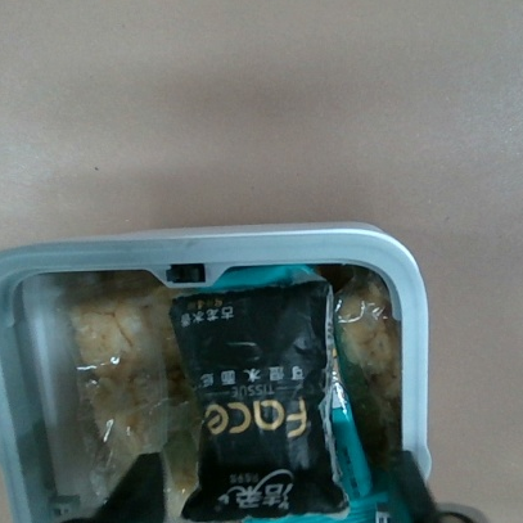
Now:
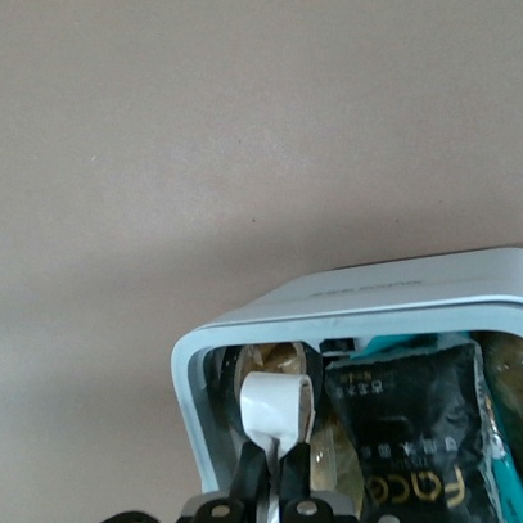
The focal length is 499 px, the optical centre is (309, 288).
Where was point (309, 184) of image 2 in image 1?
[164, 137]
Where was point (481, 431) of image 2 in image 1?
[325, 370]
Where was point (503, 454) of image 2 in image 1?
[342, 402]
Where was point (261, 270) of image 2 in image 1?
[98, 224]
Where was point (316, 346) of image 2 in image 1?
[162, 274]
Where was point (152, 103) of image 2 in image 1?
out of view
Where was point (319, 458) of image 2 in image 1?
[149, 403]
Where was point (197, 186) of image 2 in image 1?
[31, 120]
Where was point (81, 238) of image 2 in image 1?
out of view
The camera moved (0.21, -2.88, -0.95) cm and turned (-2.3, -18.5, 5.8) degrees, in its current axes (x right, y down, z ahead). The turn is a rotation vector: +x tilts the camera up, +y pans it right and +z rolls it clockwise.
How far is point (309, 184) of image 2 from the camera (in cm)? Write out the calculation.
Same point in image 1: (164, 137)
Lens distortion: small
With the camera's turn undone = (164, 137) rotated by (2.3, 18.5, -5.8) degrees = (313, 129)
Parallax in y = 129 - 184 = -55 px
Pixels from centre = 129 - 288 = -159 px
Depth = (focal length * move down - pixels from centre * move ahead) / parallax = (499 * (-2.88) - (-159) * (-0.95)) / (-55) = (-1437.12 - 151.05) / (-55) = -1588.17 / (-55) = 28.9 cm
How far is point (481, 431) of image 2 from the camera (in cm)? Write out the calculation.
Same point in image 1: (325, 370)
Lens distortion: small
With the camera's turn undone = (325, 370) rotated by (2.3, 18.5, -5.8) degrees = (501, 344)
Parallax in y = 344 - 431 = -87 px
Pixels from centre = 344 - 288 = 56 px
Depth = (focal length * move down - pixels from centre * move ahead) / parallax = (499 * (-2.88) - 56 * (-0.95)) / (-87) = (-1437.12 - (-53.2)) / (-87) = -1383.92 / (-87) = 15.9 cm
